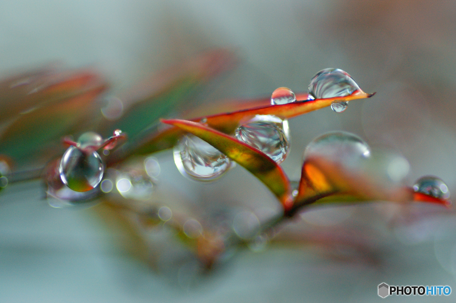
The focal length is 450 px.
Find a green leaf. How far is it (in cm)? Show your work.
Pixel: (242, 157)
Edge pixels: (162, 120), (290, 188)
Size in pixels = √((290 - 162)² + (188 - 120)²) = 145 px
Physical size ≈ 1.2 cm
Depth = focal length × physical size / size in pixels = 450 × 1.2 / 145 = 3.7 cm
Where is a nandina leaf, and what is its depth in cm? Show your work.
Pixel: (236, 117)
Edge pixels: (131, 148), (373, 94)
Size in pixels = √((373 - 131)² + (148 - 94)²) = 248 px
Physical size ≈ 2.1 cm
Depth = focal length × physical size / size in pixels = 450 × 2.1 / 248 = 3.8 cm
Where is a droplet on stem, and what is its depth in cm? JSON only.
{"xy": [200, 159], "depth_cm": 4.6}
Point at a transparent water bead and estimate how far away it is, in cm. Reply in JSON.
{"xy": [339, 148], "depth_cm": 4.2}
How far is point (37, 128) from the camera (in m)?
0.05
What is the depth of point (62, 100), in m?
0.05
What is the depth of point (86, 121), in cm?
5.3
